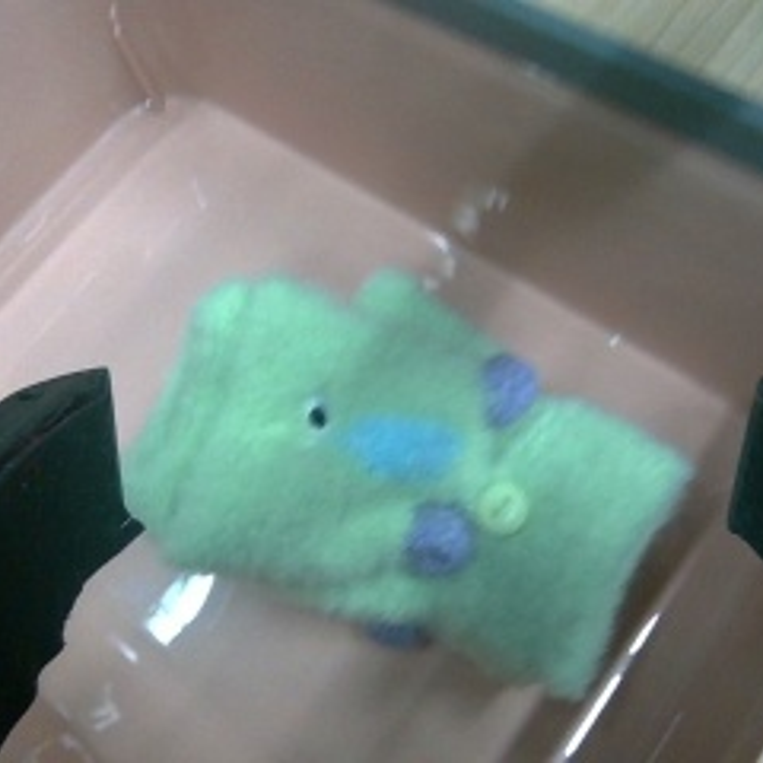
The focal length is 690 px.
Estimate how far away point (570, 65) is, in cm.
13.2
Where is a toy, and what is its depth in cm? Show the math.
Pixel: (360, 468)
Opposite edges: (178, 365), (627, 583)
Apparent size = √((627 - 178)² + (583 - 365)²) = 499 px
Physical size ≈ 10.6 cm
Depth = focal length × physical size / apparent size = 690 × 10.6 / 499 = 14.7 cm
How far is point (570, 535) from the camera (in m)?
0.14
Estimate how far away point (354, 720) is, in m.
0.17
